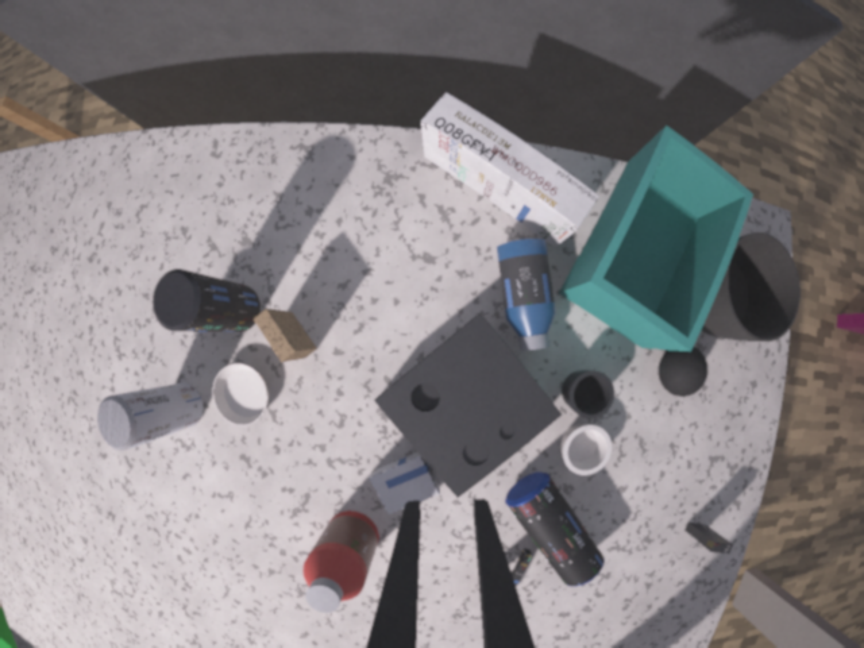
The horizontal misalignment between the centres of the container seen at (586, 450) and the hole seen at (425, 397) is 17.6 cm.
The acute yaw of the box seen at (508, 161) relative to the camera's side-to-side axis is 36°.
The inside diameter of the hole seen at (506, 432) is 1.4 cm.
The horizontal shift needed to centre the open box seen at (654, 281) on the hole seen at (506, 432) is 23.9 cm.
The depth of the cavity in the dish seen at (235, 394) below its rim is 1.5 cm.
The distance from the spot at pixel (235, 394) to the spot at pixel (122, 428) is 14.3 cm.
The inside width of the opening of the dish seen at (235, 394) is 6.5 cm.
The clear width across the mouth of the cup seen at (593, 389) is 4.0 cm.
